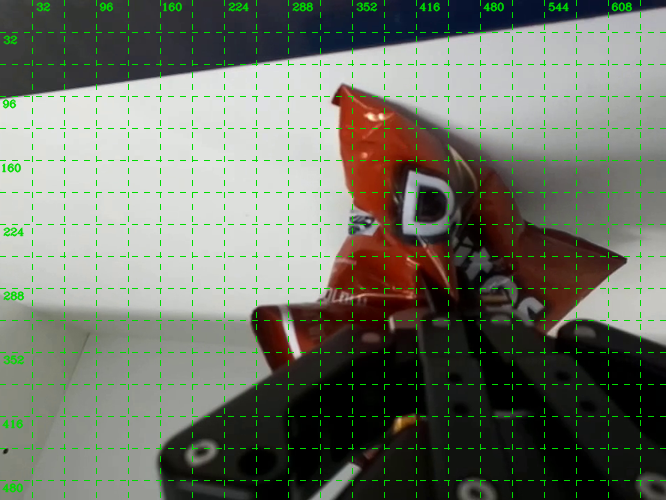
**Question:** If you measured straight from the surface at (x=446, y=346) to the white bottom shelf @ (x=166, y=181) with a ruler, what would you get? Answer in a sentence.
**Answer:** In the real scene, the surface at (x=446, y=346) and the white bottom shelf @ (x=166, y=181) are separated by 16.3 centimetres, point to point.

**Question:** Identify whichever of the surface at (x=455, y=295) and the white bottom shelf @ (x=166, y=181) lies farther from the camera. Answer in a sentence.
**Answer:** Of the surface at (x=455, y=295) and the white bottom shelf @ (x=166, y=181), the more remote from the camera is the white bottom shelf @ (x=166, y=181).

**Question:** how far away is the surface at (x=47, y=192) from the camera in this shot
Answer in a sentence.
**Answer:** The surface at (x=47, y=192) is at a depth of 26.2 centimetres.

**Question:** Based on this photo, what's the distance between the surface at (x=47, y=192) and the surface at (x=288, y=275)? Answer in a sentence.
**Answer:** The distance of the surface at (x=47, y=192) from the surface at (x=288, y=275) is about 13.1 centimetres.

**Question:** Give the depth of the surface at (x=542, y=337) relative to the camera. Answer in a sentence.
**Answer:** The range from the camera to the surface at (x=542, y=337) is 12.3 centimetres.

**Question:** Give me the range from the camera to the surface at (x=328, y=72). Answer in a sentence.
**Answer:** The surface at (x=328, y=72) sits 16.0 centimetres from the camera.

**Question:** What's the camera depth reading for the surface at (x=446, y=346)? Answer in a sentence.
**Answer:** The surface at (x=446, y=346) has a depth from the camera of 11.6 centimetres.

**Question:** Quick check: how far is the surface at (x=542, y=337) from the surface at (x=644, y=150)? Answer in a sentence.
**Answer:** The surface at (x=542, y=337) and the surface at (x=644, y=150) sit about 8.5 centimetres from each other.

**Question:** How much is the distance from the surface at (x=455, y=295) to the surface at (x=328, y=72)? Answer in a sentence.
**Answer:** The estimated distance from the surface at (x=328, y=72) to the surface at (x=455, y=295) is 7.9 centimetres.

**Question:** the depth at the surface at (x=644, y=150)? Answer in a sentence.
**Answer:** The camera's distance to the surface at (x=644, y=150) comes out to 16.4 centimetres.

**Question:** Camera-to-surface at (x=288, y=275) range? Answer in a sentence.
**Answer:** The estimated depth of the surface at (x=288, y=275) from the camera is 29.8 centimetres.

